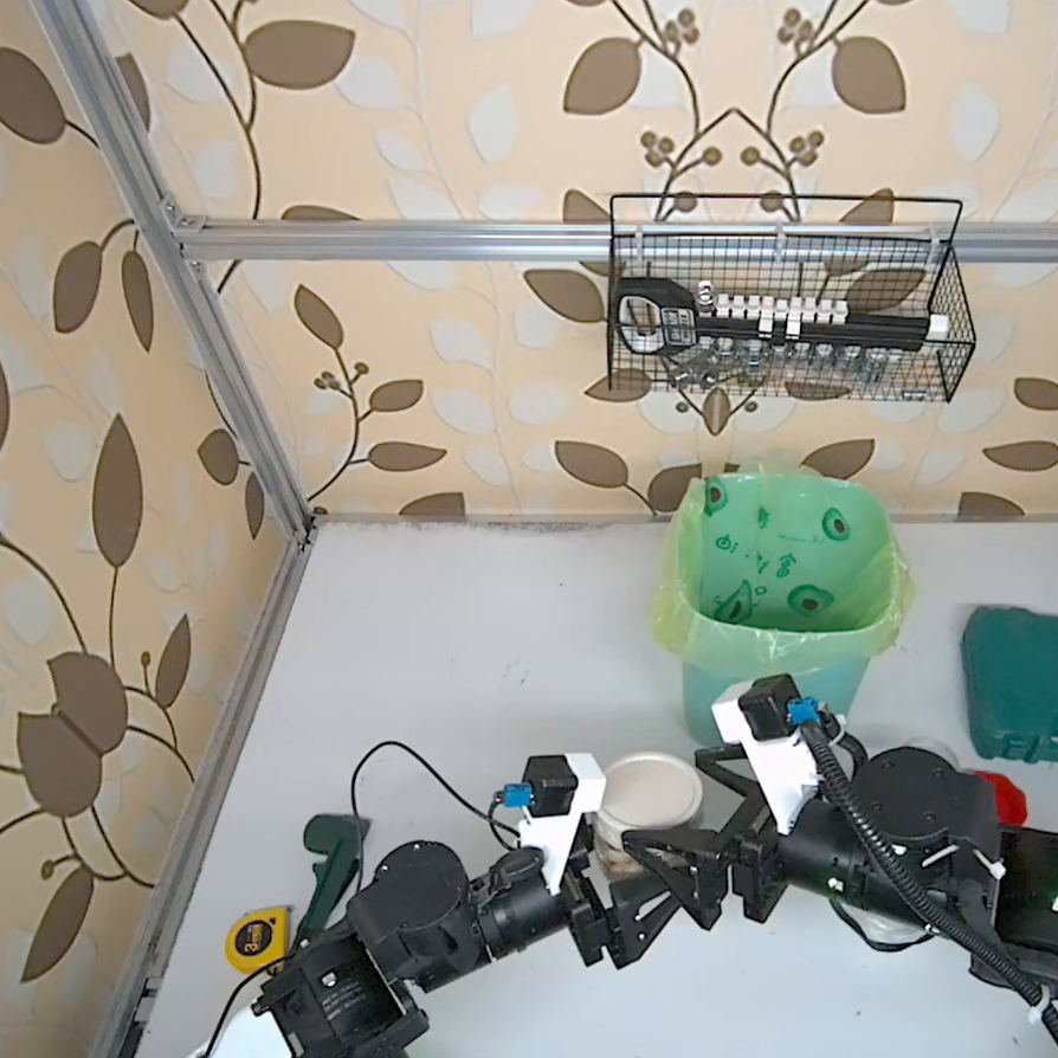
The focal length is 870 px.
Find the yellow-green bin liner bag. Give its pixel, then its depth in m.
(771, 576), 1.003 m
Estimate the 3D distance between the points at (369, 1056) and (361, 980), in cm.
4.4
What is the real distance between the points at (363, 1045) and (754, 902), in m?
0.252
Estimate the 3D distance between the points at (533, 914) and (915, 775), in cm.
27.7
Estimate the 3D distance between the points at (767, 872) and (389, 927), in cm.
22.6
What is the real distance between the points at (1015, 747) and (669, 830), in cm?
55.7
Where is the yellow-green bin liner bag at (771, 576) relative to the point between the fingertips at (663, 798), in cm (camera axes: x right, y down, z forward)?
12.5, -17.1, 38.7
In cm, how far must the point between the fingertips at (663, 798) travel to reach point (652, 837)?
6.2
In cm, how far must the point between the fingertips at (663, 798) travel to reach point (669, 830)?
6.7
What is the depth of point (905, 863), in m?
0.456
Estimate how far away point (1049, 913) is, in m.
0.470
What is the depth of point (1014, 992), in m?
0.468
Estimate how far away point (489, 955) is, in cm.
58.0
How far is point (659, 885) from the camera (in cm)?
59.0
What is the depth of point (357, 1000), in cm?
54.2
